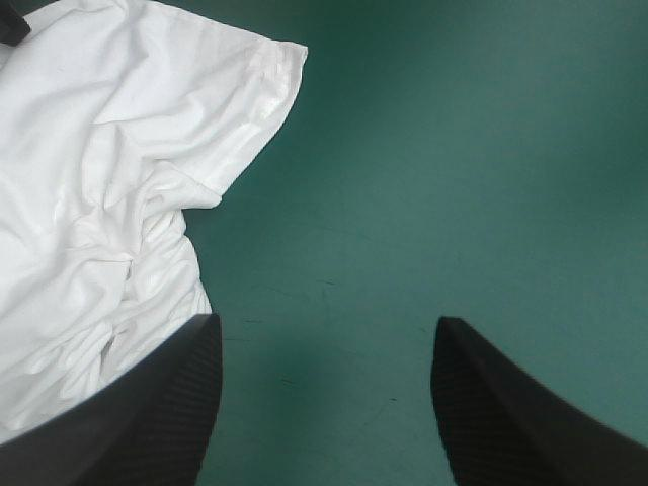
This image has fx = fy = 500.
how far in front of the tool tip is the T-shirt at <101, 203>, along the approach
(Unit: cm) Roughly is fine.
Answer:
It's 24cm.
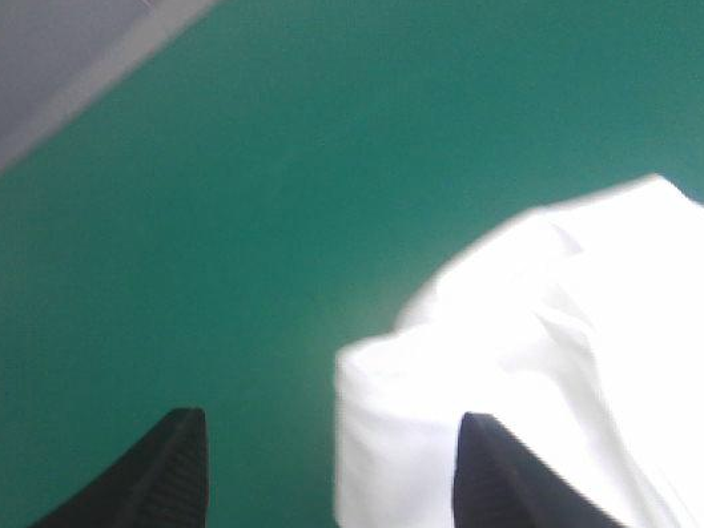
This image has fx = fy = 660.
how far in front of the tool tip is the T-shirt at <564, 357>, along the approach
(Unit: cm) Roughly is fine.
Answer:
It's 10cm.
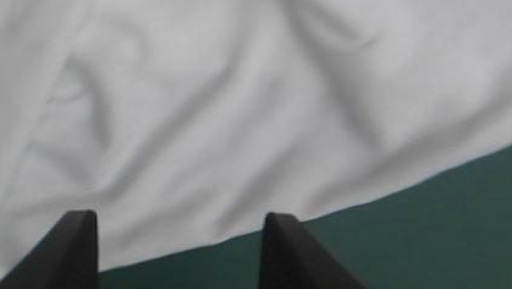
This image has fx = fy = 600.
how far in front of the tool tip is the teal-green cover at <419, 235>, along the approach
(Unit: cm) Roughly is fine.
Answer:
It's 13cm.
